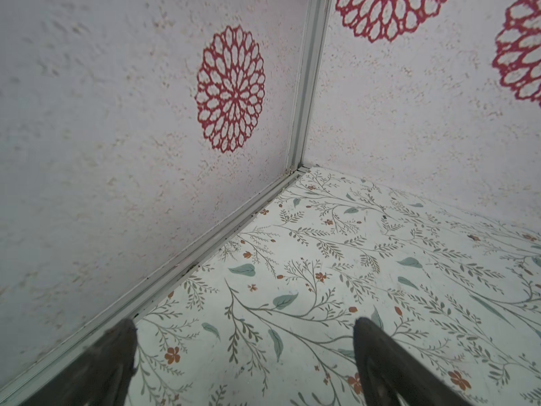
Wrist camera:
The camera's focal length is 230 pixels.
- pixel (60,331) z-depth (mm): 227
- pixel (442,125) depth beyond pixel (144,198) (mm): 192
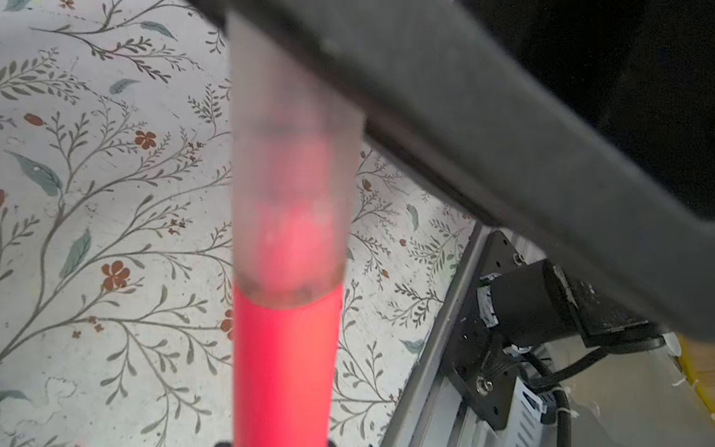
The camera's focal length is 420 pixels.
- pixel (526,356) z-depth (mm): 421
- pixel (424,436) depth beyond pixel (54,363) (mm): 142
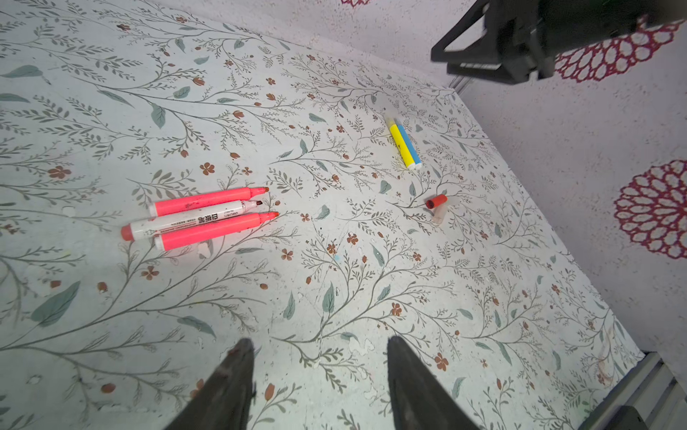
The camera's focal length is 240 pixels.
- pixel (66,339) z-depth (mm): 176
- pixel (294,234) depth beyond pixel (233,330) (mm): 72
